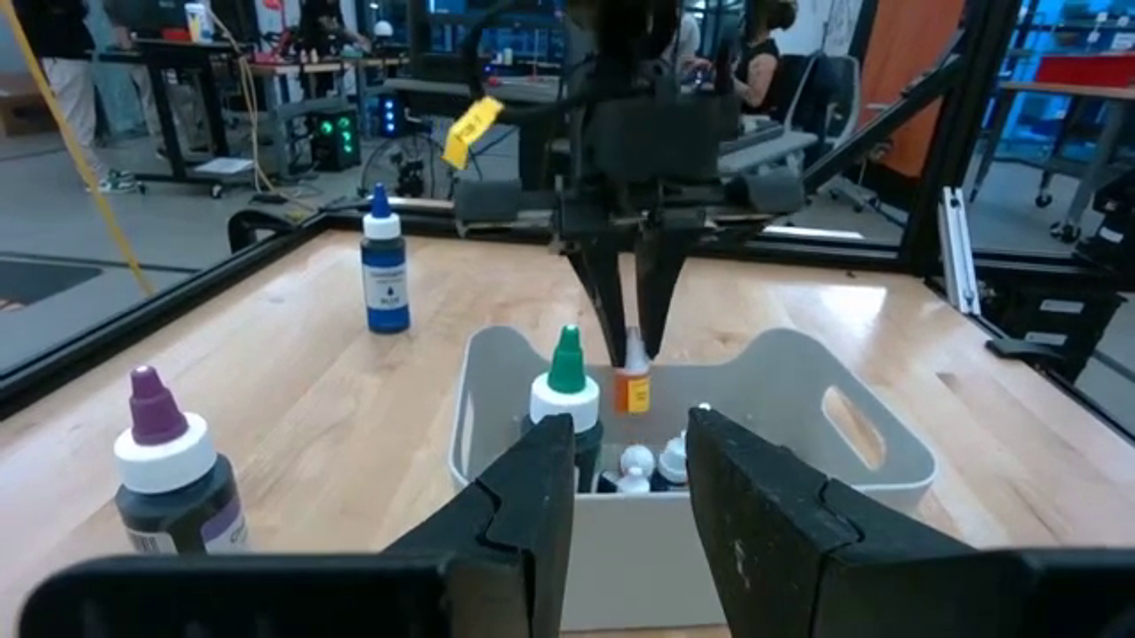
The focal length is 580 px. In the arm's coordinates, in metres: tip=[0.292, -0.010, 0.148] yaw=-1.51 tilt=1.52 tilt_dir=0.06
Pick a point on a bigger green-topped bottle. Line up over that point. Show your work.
Bigger green-topped bottle: at (566, 365)
Where the gripper would land: below the image
Error right in the image ≈ -0.010 m
Error up in the image ≈ 0.119 m
Image right, in the arm's axes = (cos(yaw), sin(yaw)) = (cos(-1.51), sin(-1.51)) = (0.061, -0.998)
Image up, in the arm's axes = (-sin(yaw), cos(yaw)) = (0.998, 0.061)
Move = error right * image right + error up * image up = -0.010 * (0.061, -0.998) + 0.119 * (0.998, 0.061) = (0.118, 0.017) m
Goal = tip + move = (0.292, -0.010) + (0.118, 0.017) = (0.410, 0.007) m
Distance to move = sqrt(0.118^2 + 0.017^2) = 0.119 m
Lined up to begin with (within 0.02 m)? 0.119 >= 0.02, so no
